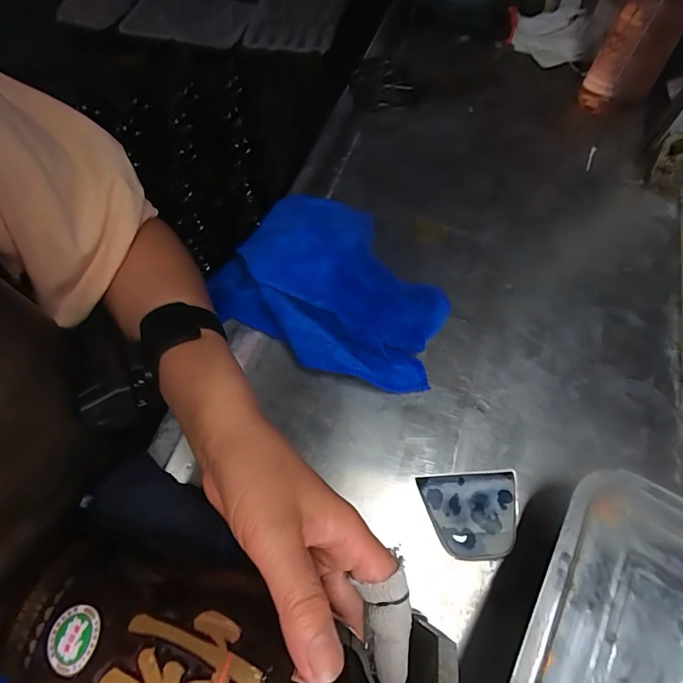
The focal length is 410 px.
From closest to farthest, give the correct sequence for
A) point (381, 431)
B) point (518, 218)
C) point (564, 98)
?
point (381, 431) → point (518, 218) → point (564, 98)

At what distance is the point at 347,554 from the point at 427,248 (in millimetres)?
332

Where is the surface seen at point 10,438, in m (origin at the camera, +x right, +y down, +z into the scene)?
(-0.167, 0.049, 0.210)

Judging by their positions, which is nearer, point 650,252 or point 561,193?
point 650,252

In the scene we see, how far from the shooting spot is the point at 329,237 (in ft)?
1.279

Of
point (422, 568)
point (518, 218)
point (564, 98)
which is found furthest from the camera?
point (564, 98)

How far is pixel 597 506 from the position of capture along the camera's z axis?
0.926ft

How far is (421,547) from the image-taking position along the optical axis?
1.035ft

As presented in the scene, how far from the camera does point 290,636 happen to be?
17.1cm

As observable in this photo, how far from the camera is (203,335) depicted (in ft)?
0.901

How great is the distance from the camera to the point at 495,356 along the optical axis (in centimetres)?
39.4

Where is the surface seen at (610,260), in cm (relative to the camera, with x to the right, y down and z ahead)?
(29.7, -9.0, 45.9)

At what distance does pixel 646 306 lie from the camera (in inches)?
16.96

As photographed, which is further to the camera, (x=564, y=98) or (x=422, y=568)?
(x=564, y=98)

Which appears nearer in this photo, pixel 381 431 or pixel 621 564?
pixel 621 564

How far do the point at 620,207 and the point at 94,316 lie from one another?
57.5 cm

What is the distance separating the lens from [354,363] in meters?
0.357

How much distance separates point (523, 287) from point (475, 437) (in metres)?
0.172

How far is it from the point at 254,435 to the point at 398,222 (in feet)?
1.091

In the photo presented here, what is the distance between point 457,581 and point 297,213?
352 millimetres

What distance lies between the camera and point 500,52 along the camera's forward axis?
0.694 meters

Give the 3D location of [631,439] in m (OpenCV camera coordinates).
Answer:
(0.253, 0.086, 0.362)

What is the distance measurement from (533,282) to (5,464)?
451 millimetres
